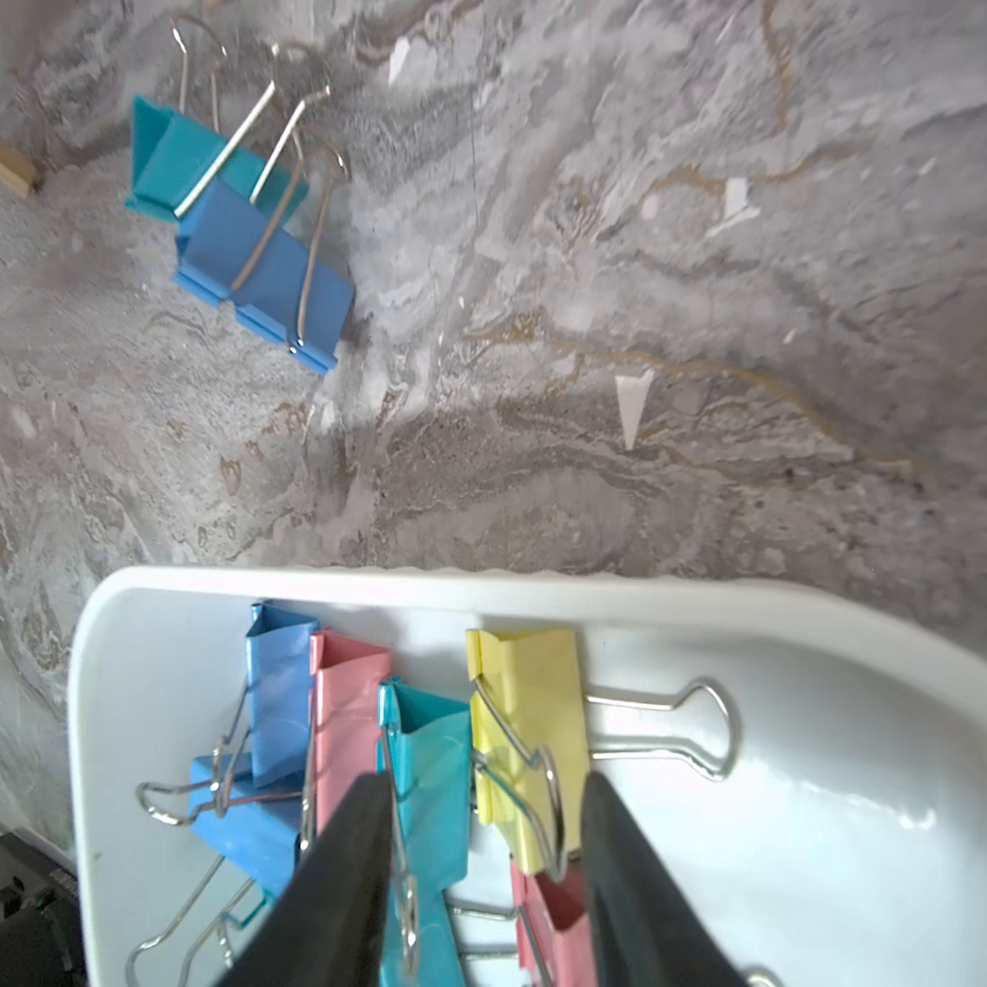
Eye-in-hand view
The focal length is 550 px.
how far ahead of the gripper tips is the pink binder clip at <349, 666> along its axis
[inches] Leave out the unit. 2.6
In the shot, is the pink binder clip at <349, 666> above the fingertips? yes
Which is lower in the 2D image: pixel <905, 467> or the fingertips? the fingertips
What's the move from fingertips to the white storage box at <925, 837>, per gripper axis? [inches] right: 3.6, down: 1.0, forward: 0.5
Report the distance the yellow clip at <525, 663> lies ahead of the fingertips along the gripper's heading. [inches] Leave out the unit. 1.7
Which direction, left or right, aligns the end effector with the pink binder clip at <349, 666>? left
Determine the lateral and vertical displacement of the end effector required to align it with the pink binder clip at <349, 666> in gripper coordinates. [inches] left: 1.7, down: 1.3
